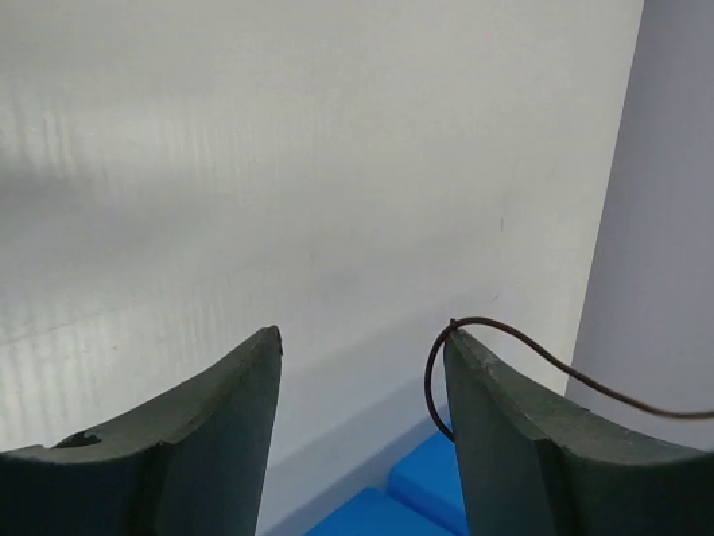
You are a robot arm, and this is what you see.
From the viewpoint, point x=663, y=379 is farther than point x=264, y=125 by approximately 48.3cm.
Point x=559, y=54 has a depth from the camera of 43.3cm.
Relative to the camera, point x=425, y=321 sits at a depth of 37.1cm.
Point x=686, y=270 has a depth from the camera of 65.4cm.
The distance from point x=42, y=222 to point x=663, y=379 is 76.6cm.
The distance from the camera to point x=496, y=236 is 42.8cm.
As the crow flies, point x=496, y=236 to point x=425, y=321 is 10.7cm.
